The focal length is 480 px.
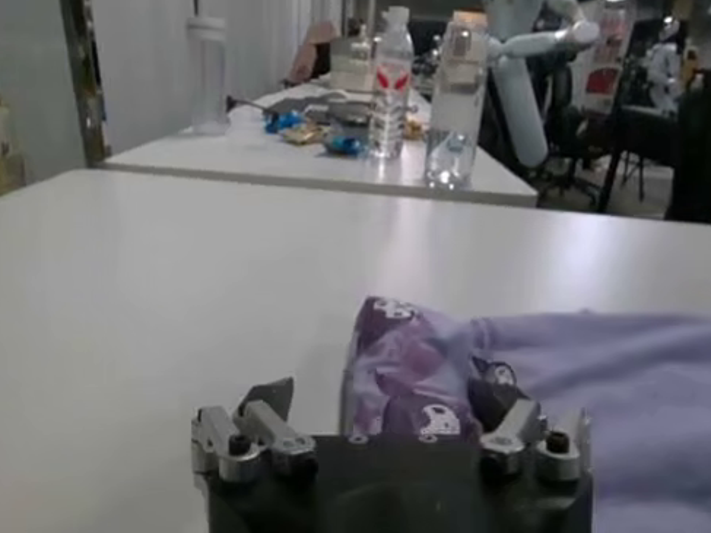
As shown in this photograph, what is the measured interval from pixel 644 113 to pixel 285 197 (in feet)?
8.876

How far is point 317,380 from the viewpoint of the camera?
252mm

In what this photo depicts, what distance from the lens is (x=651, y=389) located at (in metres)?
0.241

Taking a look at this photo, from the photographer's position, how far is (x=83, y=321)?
0.281m

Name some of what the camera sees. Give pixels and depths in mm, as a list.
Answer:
- shirt (616, 400): 247 mm

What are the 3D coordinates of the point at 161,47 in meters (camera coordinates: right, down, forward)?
(-0.953, -1.071, 2.360)

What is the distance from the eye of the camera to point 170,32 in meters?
2.436

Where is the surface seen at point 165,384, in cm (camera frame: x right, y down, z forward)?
(-9.4, 5.9, 23.7)

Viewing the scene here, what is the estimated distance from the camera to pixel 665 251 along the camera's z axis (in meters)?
0.469

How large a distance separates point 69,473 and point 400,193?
509mm

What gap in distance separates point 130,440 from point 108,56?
2.135 m

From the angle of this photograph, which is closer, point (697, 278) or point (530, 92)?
point (697, 278)

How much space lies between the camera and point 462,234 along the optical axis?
47.4 cm

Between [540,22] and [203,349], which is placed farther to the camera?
[540,22]

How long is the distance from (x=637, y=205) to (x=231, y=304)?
3932mm

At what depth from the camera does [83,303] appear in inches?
11.87

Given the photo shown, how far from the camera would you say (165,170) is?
2.069ft

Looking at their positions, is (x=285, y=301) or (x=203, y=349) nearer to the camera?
(x=203, y=349)
